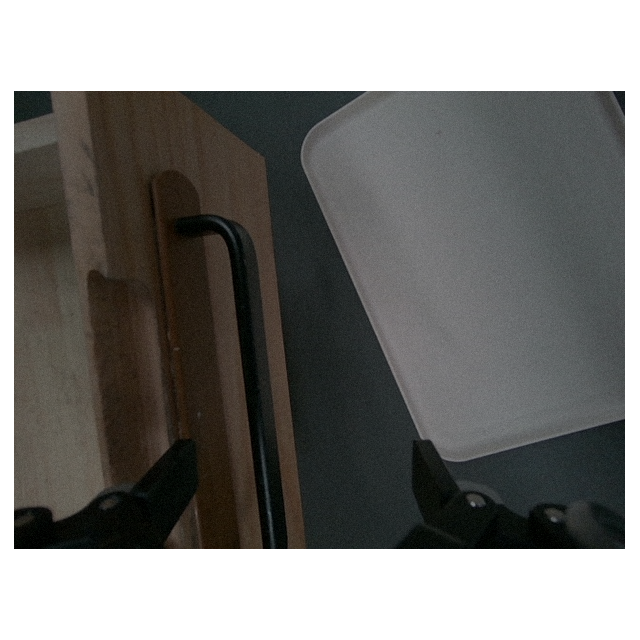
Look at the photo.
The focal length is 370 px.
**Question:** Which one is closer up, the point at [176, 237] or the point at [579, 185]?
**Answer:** The point at [176, 237].

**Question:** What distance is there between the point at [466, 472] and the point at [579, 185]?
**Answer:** 0.299 m.

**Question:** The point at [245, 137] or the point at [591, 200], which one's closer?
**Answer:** The point at [591, 200].

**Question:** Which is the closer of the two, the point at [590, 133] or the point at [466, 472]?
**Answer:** The point at [590, 133].

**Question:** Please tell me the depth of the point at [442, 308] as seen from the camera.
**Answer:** 0.375 m.

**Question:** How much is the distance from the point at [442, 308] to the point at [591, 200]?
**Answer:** 0.161 m.

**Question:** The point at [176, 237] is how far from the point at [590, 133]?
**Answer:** 0.367 m.

